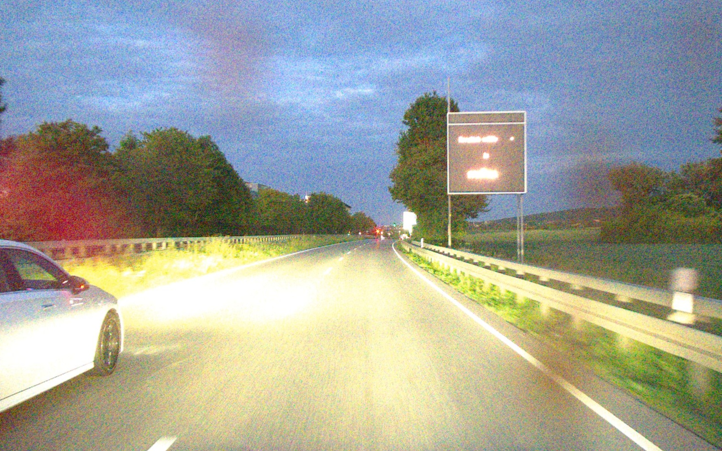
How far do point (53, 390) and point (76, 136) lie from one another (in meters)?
48.6

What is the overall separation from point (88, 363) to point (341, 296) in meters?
9.96

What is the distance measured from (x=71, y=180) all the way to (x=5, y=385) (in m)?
48.9

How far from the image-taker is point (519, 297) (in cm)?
1493

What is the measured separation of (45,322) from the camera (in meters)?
5.61

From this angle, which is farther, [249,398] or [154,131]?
[154,131]

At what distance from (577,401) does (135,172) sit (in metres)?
63.6

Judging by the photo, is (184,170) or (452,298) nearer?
(452,298)

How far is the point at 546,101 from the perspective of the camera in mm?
30823

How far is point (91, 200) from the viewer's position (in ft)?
171

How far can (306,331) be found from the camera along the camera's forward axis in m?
10.6

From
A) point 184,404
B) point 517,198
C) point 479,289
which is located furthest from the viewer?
point 517,198

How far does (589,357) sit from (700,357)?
2.45 metres

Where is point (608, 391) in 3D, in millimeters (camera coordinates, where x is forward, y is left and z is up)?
(6722, -2480, -1579)

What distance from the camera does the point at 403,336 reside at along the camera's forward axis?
10.1 metres

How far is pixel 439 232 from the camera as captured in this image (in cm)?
5035

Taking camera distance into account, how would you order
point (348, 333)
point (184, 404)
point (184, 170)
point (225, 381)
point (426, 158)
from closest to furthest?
point (184, 404) → point (225, 381) → point (348, 333) → point (426, 158) → point (184, 170)

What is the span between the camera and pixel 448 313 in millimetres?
13051

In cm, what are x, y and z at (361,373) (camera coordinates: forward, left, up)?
(742, 0, -154)

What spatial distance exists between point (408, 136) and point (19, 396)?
180ft

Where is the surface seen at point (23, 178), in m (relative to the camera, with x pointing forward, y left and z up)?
(48.61, 23.90, 3.17)

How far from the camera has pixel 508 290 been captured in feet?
57.1

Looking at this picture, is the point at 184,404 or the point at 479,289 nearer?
the point at 184,404
